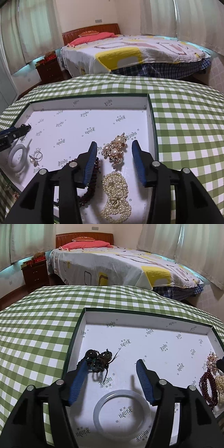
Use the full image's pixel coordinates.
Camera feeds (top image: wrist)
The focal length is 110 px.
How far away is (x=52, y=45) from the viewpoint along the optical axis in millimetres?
1595

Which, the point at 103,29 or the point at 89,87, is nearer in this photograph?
the point at 89,87

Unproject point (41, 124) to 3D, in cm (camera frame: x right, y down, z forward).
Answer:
(-16.9, 2.7, 21.2)

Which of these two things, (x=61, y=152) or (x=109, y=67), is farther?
(x=109, y=67)

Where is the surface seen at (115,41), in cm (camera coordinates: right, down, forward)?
(2.7, -60.1, 74.9)

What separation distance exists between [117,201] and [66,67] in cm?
184.5

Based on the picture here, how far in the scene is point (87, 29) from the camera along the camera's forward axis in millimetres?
1769

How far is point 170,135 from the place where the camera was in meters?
0.15

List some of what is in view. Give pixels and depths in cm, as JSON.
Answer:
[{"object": "pearl brooch", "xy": [115, 150], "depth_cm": 12.4}]

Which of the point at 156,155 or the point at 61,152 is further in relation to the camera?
the point at 61,152

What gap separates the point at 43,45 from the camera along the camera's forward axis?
4.865 feet

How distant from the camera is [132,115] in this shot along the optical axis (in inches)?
7.48

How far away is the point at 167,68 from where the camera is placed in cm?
54.6

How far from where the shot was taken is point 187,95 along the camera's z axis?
21.0cm

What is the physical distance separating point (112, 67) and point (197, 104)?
1.096 ft

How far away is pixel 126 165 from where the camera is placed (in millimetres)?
125

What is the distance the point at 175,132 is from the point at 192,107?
9.4 cm

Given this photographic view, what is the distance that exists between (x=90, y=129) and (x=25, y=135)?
0.590 feet
